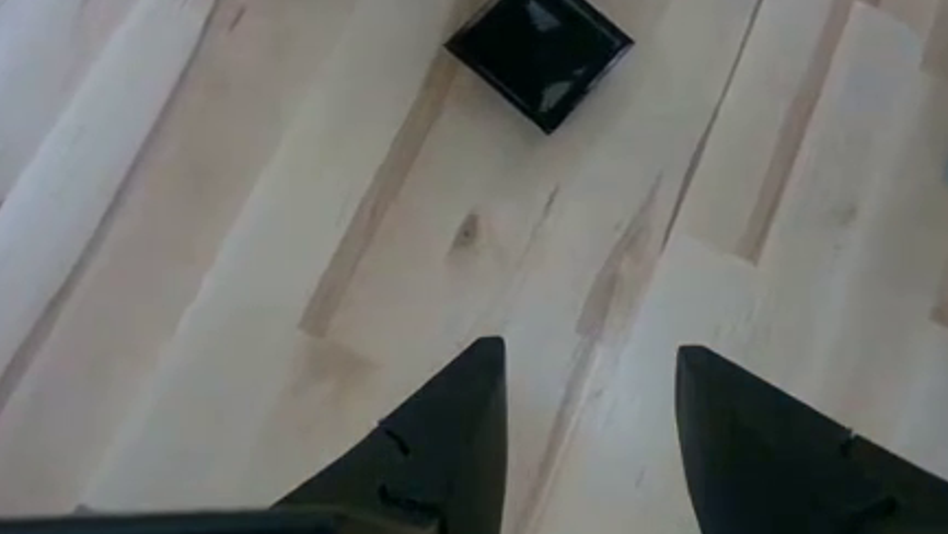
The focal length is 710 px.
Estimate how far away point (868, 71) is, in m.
0.36
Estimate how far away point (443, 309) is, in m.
0.31
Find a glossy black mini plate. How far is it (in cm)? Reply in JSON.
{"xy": [537, 44], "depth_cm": 32.6}
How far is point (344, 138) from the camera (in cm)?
31.7
